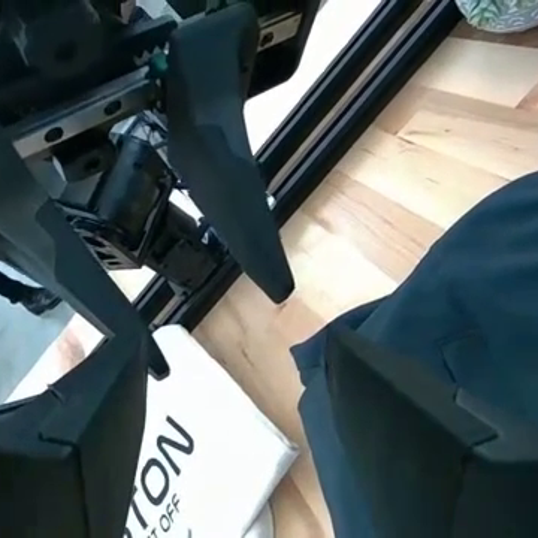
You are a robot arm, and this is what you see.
Measured along the approach axis, the fingertips are short of the dark cloth at column 535, row 307 by 70 millimetres.
The arm's lateral step to align the jaws with the dark cloth at column 535, row 307 is 117 millimetres to the right.
